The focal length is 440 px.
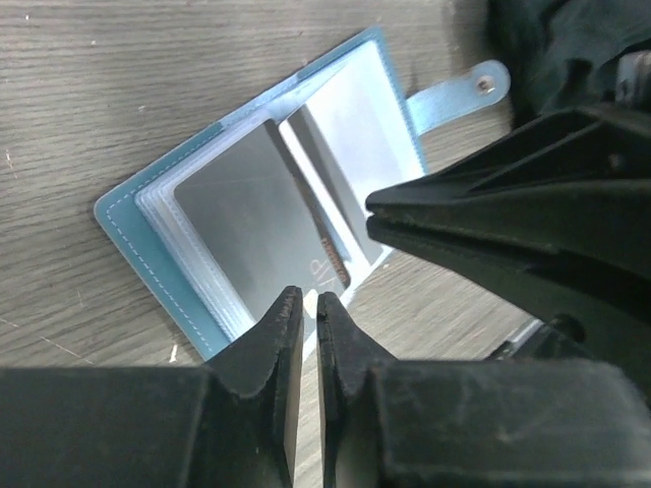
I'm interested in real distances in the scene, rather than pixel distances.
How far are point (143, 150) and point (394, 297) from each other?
155 millimetres

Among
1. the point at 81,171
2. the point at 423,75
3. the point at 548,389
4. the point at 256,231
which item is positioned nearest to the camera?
the point at 548,389

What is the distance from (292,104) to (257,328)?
0.342 ft

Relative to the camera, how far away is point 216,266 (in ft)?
0.509

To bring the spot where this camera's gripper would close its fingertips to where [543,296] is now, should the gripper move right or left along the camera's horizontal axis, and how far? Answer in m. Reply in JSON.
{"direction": "right", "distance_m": 0.067}

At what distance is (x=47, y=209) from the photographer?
13.2 centimetres

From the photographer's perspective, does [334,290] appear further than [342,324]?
Yes

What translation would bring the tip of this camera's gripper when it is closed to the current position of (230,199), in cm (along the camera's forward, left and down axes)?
(0.6, 2.8, -3.4)

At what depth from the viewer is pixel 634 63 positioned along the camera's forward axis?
0.133 metres

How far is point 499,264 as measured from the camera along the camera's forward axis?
13.2 cm

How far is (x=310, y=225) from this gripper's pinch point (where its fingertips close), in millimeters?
43

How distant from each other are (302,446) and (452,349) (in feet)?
0.428

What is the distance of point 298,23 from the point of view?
0.188 m

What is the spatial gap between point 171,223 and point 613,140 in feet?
0.439

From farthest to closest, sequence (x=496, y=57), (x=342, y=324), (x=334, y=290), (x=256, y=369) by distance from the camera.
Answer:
(x=496, y=57), (x=334, y=290), (x=342, y=324), (x=256, y=369)

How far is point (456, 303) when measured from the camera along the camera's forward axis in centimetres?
29.4

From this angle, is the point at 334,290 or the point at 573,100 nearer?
the point at 334,290

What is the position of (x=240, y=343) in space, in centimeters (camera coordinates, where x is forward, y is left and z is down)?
(9.5, 1.9, 2.2)

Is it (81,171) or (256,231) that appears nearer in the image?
(81,171)

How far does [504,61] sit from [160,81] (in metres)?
0.204

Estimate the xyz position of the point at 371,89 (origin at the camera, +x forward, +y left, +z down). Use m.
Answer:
(0.208, -0.022, -0.073)

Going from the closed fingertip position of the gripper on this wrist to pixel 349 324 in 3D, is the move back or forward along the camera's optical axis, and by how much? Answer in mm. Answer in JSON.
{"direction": "back", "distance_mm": 42}

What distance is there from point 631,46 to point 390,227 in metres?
0.277

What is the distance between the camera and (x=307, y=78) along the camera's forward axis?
185mm

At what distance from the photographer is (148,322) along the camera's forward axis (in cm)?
15.7

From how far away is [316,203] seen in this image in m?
0.186

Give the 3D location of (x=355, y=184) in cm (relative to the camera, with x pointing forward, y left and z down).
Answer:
(20.6, -1.4, -2.8)
